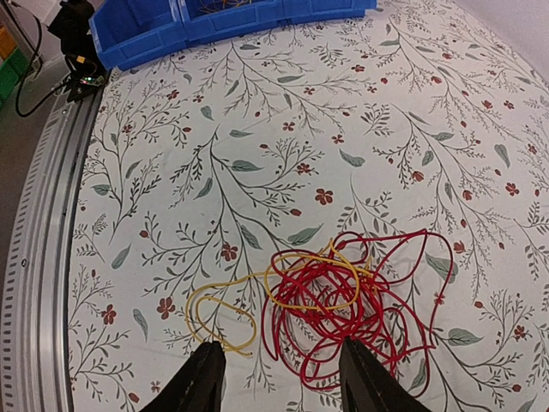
The surface at (46, 342) is how far from the camera in cm? Answer in a sentence.
Answer:
Looking through the camera, the surface at (46, 342) is about 21.7 centimetres away.
So how far away from us is the surface at (217, 153) in this picture in cm? Answer in a sentence.
Answer:
The scene depth at the surface at (217, 153) is 29.9 centimetres.
What depth does the camera see the surface at (167, 242) at in cm? Answer in a sentence.
Answer:
The surface at (167, 242) sits 25.6 centimetres from the camera.
